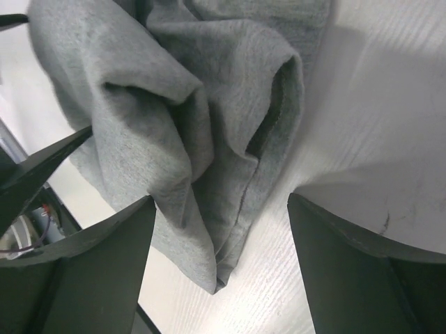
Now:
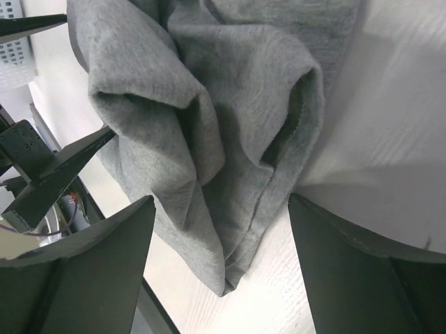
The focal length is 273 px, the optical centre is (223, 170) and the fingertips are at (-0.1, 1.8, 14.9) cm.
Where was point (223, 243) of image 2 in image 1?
[212, 240]
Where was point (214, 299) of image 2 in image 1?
[198, 299]
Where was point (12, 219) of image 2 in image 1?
out of view
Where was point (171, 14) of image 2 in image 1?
[149, 14]
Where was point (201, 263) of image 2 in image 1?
[193, 262]
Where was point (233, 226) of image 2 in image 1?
[220, 222]
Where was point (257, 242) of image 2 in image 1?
[244, 236]
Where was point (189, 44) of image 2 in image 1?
[169, 42]
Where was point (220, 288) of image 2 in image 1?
[212, 285]
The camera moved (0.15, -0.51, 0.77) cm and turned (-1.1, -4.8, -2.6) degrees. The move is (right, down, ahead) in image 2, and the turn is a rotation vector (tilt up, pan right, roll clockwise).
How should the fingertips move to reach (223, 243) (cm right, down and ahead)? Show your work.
In image 1: (212, 240)
Lens distortion: small
Without the rotation = (212, 240) rotated by (1.1, 4.8, 2.6) degrees = (232, 234)
Disparity in x = 232 - 223 = 9 px, too small to triangulate
Estimated depth: about 19.2 cm
Right of the camera = (x - centre x) * depth / focal length = (223 - 223) * 19.2 / 273 = 0.0 cm
Down from the camera = (y - centre y) * depth / focal length = (243 - 170) * 19.2 / 273 = 5.1 cm
From the fingertips = (right, down, depth) - fingertips = (0.0, 5.1, 19.2) - (-0.1, 1.8, 14.9) = (0.1, 3.3, 4.3) cm
Between the fingers? no
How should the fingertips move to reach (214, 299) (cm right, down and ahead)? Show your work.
In image 1: (198, 299)
Lens distortion: small
Without the rotation = (198, 299) rotated by (1.1, 4.8, 2.6) degrees = (215, 291)
Disparity in y = 291 - 299 = -8 px, too small to triangulate
Estimated depth: about 28.0 cm
Right of the camera = (x - centre x) * depth / focal length = (214 - 223) * 28.0 / 273 = -0.9 cm
Down from the camera = (y - centre y) * depth / focal length = (299 - 170) * 28.0 / 273 = 13.2 cm
From the fingertips = (right, down, depth) - fingertips = (-0.9, 13.2, 28.0) - (-0.1, 1.8, 14.9) = (-0.8, 11.4, 13.1) cm
Between the fingers? no
